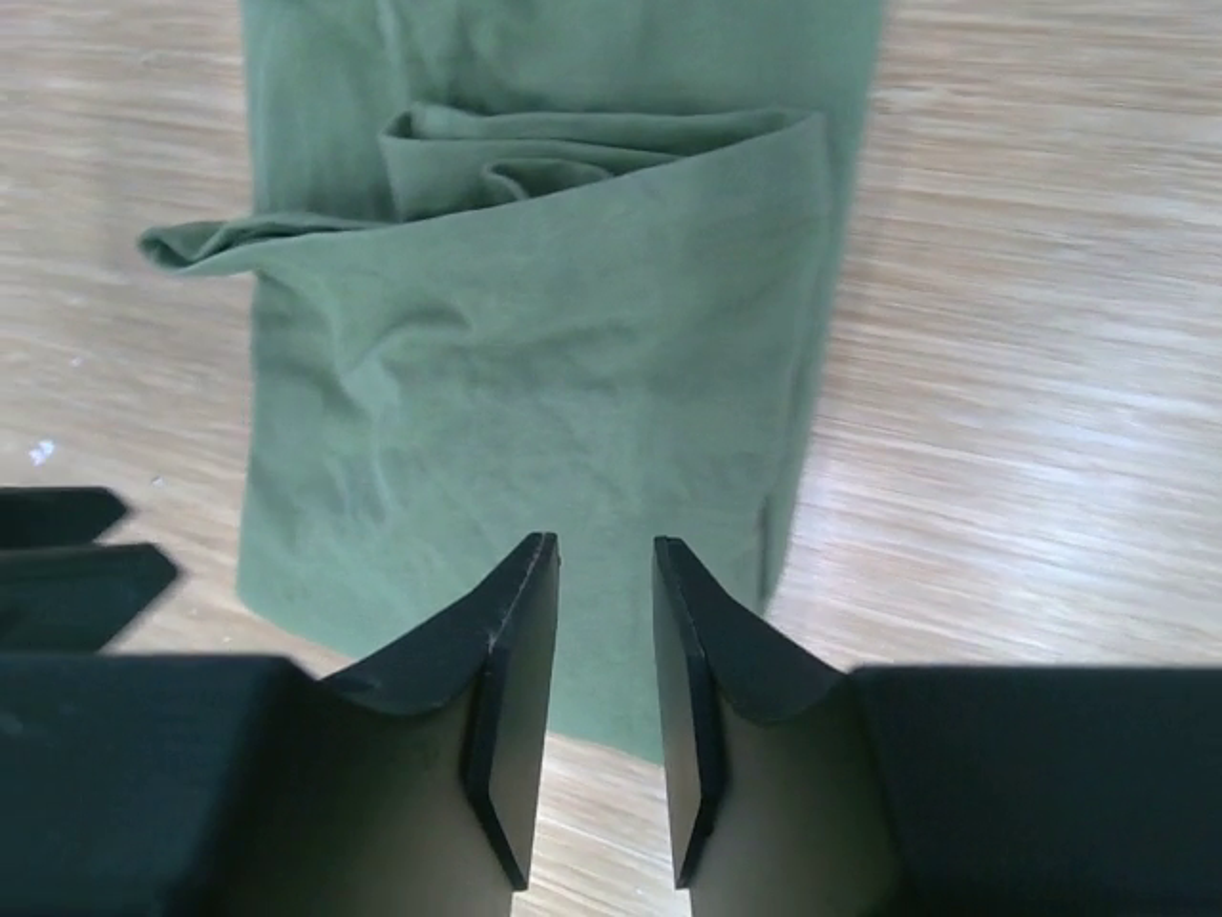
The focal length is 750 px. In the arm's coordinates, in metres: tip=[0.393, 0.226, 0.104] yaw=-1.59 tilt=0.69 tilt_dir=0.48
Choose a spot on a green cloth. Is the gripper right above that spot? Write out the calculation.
Green cloth: at (541, 239)
Spot straight below the gripper: (684, 467)
Error right in the image ≈ -0.035 m
Error up in the image ≈ 0.059 m
Image right, in the arm's axes = (cos(yaw), sin(yaw)) = (cos(-1.59), sin(-1.59)) = (-0.019, -1.000)
Image up, in the arm's axes = (-sin(yaw), cos(yaw)) = (1.000, -0.019)
Move = error right × image right + error up × image up = -0.035 × (-0.019, -1.000) + 0.059 × (1.000, -0.019) = (0.060, 0.034) m
New position = tip + move = (0.393, 0.226) + (0.060, 0.034) = (0.453, 0.260) m
Length of the move = √(0.060² + 0.034²) = 0.069 m
Lined up (within 0.02 m)? 0.069 ≥ 0.02, so no
